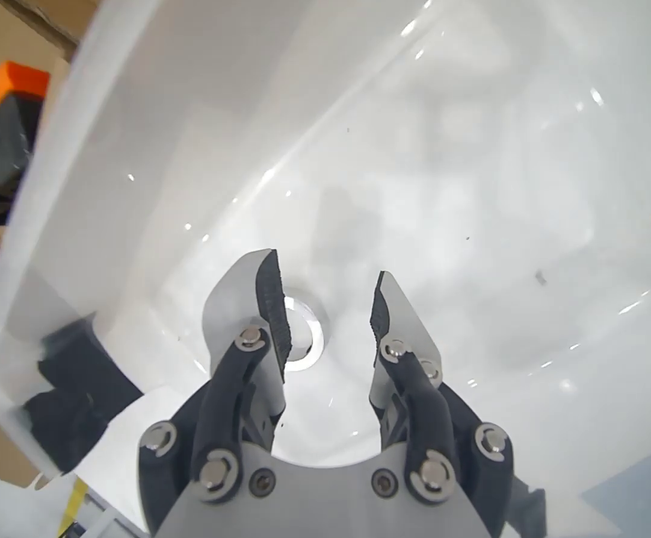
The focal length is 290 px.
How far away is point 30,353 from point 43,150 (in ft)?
0.403

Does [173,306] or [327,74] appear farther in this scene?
[173,306]

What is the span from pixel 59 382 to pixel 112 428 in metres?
0.179

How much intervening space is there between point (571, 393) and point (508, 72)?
168 mm

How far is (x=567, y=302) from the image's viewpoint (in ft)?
0.452

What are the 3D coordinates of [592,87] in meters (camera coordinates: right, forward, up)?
(0.112, 0.112, 0.076)

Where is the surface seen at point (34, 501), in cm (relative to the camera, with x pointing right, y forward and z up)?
(-228.1, 194.5, -181.2)

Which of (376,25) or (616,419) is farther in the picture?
(616,419)

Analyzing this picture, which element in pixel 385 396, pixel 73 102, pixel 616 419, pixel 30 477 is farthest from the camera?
pixel 30 477

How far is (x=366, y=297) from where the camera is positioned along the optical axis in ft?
0.539

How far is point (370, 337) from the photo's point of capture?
17.1cm

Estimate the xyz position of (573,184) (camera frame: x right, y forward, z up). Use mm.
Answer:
(110, 124, 38)

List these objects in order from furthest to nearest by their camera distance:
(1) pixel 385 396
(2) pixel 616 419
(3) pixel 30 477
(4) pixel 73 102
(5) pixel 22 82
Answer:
(3) pixel 30 477 > (2) pixel 616 419 > (5) pixel 22 82 > (1) pixel 385 396 > (4) pixel 73 102

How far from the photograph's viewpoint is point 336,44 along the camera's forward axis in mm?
122

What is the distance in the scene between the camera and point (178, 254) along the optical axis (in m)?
0.184

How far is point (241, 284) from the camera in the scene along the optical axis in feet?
0.306

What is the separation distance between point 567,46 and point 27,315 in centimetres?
24.6

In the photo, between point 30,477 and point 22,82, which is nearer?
point 22,82

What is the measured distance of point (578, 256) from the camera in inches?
5.16

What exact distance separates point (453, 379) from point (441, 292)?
2.20 inches

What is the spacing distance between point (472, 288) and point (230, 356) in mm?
125

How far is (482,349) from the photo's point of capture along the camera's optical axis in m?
0.156

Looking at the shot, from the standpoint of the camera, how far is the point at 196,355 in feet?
0.696
